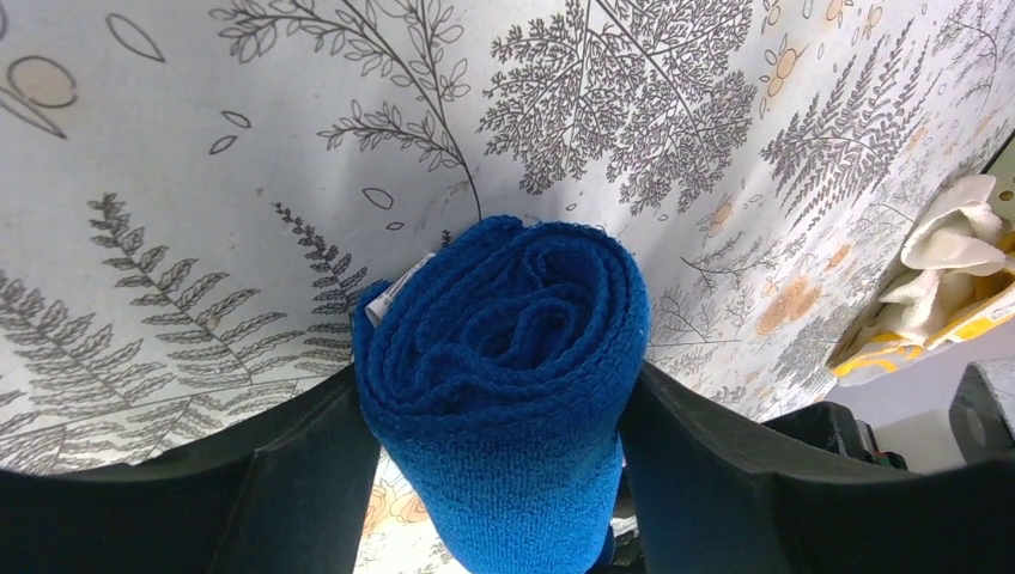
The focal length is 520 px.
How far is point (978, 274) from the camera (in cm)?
41.7
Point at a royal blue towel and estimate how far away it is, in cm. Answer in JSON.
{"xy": [498, 358], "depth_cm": 11.3}
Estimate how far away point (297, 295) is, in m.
0.12
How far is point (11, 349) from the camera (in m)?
0.09
